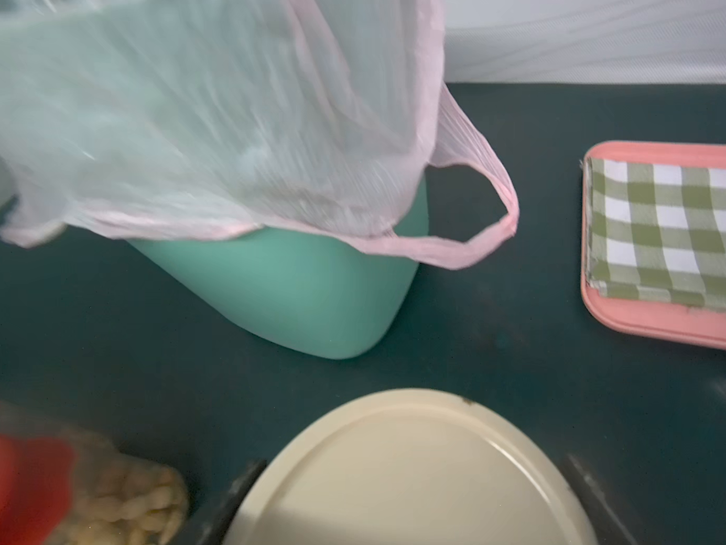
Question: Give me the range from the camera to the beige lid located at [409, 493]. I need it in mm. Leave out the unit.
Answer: 89

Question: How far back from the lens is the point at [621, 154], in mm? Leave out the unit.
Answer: 356

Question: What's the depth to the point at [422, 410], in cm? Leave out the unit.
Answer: 9.7

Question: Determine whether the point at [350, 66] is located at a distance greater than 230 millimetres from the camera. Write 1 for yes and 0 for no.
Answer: 0

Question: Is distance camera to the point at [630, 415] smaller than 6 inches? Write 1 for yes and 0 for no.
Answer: 0

